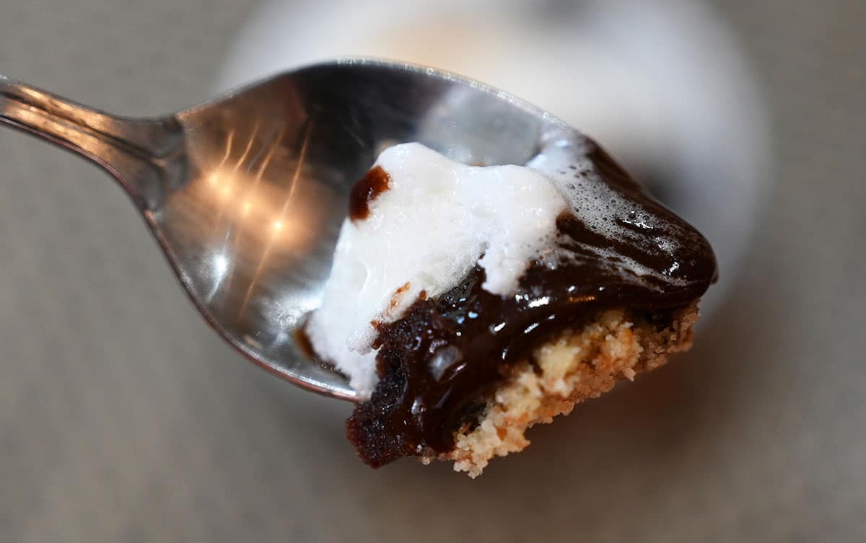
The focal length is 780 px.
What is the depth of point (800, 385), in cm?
9.1
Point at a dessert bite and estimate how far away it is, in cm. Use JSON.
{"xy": [499, 296], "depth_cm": 5.6}
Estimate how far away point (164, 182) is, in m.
0.071
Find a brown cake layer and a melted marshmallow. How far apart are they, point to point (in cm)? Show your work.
Brown cake layer: at (537, 313), depth ≈ 5.5 cm
Melted marshmallow: at (429, 247), depth ≈ 6.1 cm
Gap in the image plane ≈ 0.9 cm
Depth gap = 6.1 - 5.5 = 0.6 cm
Straight-line distance = sqrt(gap in the image plane^2 + depth gap^2) = sqrt(0.9^2 + 0.6^2) = 1.1 cm
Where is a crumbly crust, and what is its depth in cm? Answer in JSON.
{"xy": [567, 378], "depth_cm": 5.7}
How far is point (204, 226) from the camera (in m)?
0.071
